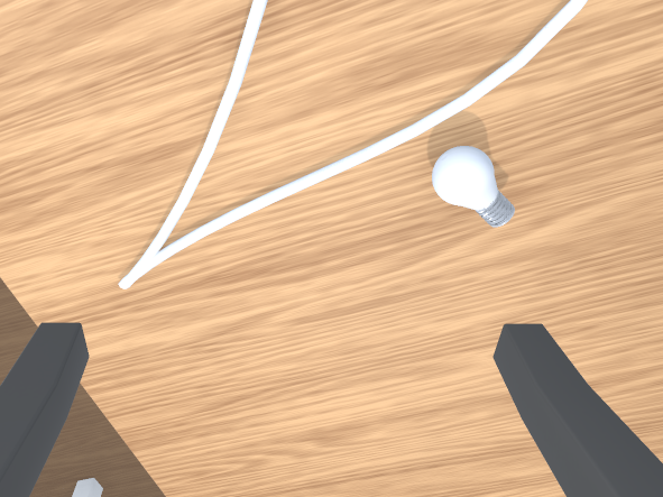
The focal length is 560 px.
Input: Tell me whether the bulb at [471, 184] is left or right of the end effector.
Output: To line up with the bulb at [471, 184], the gripper must shift right.
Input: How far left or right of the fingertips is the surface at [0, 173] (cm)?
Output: The arm's lateral step to align the jaws with the surface at [0, 173] is 13.8cm left.
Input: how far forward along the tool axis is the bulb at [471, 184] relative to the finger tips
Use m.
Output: In the gripper's forward direction, the gap from the tips to the bulb at [471, 184] measures 0.119m.
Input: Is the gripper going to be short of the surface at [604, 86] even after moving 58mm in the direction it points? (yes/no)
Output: Yes.
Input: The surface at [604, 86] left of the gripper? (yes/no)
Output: No.
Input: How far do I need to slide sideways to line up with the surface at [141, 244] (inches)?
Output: The side-to-side move that centers the gripper on the surface at [141, 244] is 2.9in left.
